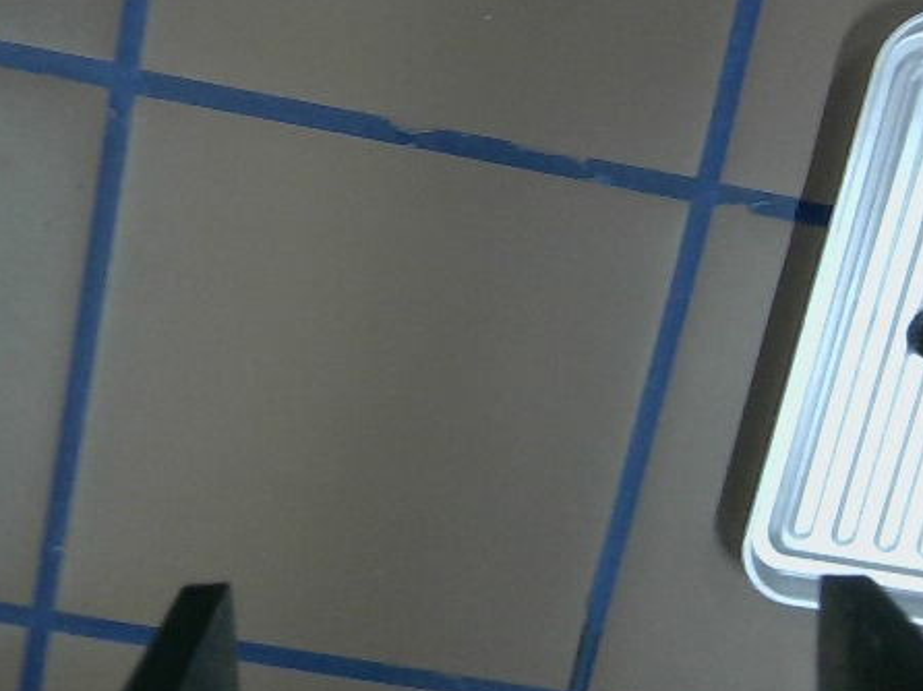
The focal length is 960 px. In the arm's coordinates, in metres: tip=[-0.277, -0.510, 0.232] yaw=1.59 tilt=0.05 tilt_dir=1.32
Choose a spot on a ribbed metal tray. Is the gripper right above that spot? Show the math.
Ribbed metal tray: at (880, 441)
Spot straight below the gripper: (451, 319)
Error right in the image: about 0.186 m
Error up in the image: about -0.060 m
Image right, in the arm's axes = (cos(yaw), sin(yaw)) = (cos(1.59), sin(1.59)) = (-0.019, 1.000)
Image up, in the arm's axes = (-sin(yaw), cos(yaw)) = (-1.000, -0.019)
Move = error right * image right + error up * image up = 0.186 * (-0.019, 1.000) + (-0.060) * (-1.000, -0.019) = (0.056, 0.187) m
Goal = tip + move = (-0.277, -0.510) + (0.056, 0.187) = (-0.221, -0.323) m
Distance to move = sqrt(0.056^2 + 0.187^2) = 0.195 m
Lined up (within 0.02 m)? 0.195 >= 0.02, so no
